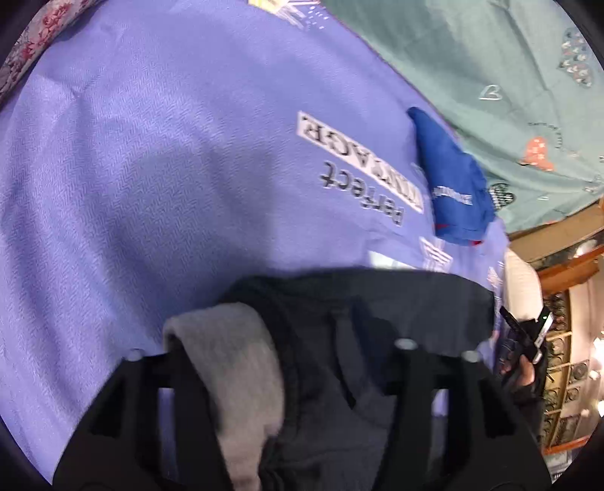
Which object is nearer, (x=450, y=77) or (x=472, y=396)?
(x=472, y=396)

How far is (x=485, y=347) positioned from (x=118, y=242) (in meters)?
0.710

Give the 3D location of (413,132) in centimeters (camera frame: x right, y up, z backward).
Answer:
(16.1, 15.6, -28.3)

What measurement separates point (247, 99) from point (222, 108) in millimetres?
21

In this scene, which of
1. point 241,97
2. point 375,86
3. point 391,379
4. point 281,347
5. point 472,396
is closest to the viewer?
point 472,396

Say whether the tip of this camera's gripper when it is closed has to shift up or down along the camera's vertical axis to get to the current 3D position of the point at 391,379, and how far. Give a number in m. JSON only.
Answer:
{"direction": "down", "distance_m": 0.018}

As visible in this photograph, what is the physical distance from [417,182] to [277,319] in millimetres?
237

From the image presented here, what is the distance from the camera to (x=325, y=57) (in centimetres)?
19.2

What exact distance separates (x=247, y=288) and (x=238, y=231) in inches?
1.30

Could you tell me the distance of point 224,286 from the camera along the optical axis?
124 mm

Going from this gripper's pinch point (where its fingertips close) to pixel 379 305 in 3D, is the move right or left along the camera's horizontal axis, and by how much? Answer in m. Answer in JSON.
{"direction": "right", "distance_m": 0.067}

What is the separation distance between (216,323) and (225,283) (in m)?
0.037

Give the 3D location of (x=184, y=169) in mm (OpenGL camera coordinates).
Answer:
(-67, 41, -116)

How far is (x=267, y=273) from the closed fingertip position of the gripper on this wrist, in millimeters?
27

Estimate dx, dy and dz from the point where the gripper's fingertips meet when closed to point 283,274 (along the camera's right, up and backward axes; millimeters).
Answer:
(-11, 14, -13)

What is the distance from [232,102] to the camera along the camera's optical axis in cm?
13.3

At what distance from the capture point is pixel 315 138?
0.166m

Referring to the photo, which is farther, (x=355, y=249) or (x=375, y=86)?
(x=375, y=86)

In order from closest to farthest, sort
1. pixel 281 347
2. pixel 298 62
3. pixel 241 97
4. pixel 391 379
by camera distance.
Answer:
1. pixel 391 379
2. pixel 281 347
3. pixel 241 97
4. pixel 298 62

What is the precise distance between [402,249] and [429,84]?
0.309 metres

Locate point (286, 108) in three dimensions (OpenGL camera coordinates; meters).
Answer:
(-0.012, 0.100, -0.156)

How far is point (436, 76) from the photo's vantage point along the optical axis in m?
0.267

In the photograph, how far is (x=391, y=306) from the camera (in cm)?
20.0

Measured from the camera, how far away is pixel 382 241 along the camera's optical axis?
0.196 metres

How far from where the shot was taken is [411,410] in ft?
0.163

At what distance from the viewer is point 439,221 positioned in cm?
26.0

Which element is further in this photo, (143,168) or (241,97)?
(241,97)
